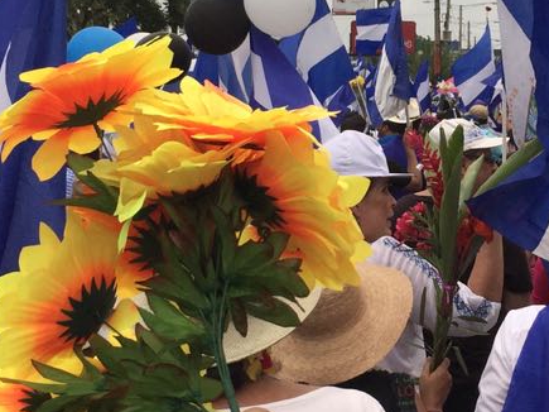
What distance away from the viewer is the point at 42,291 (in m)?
1.69

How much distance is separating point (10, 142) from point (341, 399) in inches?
31.8

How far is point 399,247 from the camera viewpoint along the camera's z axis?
394 centimetres

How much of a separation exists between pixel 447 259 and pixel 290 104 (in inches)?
131

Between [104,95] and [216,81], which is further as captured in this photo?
[216,81]

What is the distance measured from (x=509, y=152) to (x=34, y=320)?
3.68m

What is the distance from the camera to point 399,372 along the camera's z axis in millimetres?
3451

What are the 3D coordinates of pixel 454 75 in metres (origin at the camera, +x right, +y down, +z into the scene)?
(2.17, -1.58, 14.97)

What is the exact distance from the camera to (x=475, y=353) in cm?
448

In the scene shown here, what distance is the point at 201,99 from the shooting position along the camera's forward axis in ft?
5.48

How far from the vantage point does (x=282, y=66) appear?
7470mm

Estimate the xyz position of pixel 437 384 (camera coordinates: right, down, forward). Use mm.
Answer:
(442, 486, 3390)

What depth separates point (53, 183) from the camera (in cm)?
333

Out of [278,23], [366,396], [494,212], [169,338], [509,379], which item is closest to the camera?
[169,338]

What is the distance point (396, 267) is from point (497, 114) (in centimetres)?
1110

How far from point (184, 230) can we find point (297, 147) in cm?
19

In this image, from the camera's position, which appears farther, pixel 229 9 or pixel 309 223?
pixel 229 9

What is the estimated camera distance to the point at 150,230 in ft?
5.59

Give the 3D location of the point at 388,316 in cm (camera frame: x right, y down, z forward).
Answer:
(27, 26, 299)

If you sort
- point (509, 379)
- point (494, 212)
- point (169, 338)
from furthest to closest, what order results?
point (494, 212), point (509, 379), point (169, 338)

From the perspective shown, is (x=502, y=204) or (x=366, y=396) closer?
(x=366, y=396)

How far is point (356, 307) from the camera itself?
300 centimetres

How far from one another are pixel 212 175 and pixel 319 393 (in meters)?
0.75
